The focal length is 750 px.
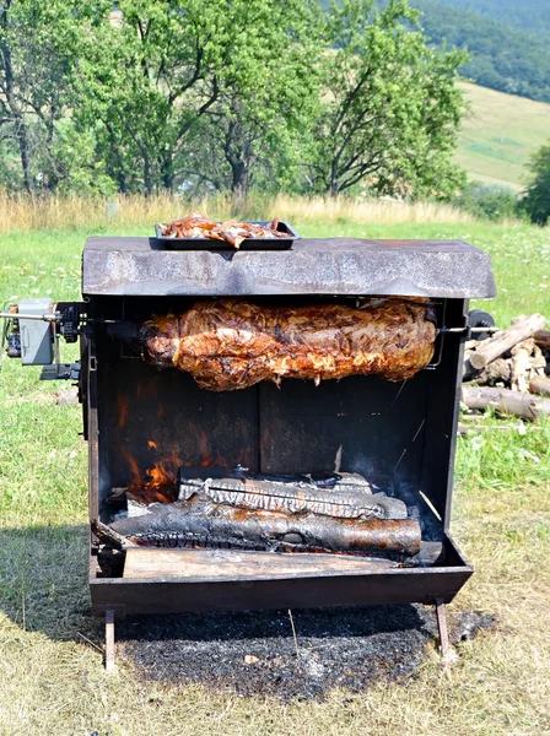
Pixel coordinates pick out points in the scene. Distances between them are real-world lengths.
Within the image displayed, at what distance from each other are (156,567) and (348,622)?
116 centimetres

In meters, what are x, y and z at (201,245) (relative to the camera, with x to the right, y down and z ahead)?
(-0.34, -0.56, 3.45)

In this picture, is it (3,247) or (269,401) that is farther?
(3,247)

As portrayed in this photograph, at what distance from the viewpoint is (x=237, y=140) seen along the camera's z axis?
87.9ft

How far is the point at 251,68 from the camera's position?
898 inches

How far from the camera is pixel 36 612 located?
4.15 metres

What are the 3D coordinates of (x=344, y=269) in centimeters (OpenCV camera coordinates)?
(31, -45, 338)

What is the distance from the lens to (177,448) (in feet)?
14.3

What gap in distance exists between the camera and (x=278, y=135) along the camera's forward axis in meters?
24.9

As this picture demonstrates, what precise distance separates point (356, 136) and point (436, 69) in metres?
4.15

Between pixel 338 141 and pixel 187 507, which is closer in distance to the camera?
pixel 187 507

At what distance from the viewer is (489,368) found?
7.48 metres

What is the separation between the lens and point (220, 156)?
28547 mm

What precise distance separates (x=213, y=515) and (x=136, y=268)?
1412 millimetres

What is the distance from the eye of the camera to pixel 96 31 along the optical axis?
21172 millimetres

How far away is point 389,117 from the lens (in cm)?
2938

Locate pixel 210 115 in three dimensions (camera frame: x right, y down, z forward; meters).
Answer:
(-2.32, -9.07, 26.86)

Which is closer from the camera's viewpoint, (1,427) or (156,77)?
(1,427)

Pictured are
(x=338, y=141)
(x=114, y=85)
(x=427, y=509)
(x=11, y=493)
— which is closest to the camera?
(x=427, y=509)

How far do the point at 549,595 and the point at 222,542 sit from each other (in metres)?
2.04

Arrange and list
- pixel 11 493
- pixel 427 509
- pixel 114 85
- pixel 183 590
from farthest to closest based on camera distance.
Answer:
pixel 114 85
pixel 11 493
pixel 427 509
pixel 183 590

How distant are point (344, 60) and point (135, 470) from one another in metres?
27.8

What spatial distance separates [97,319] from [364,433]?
1786mm
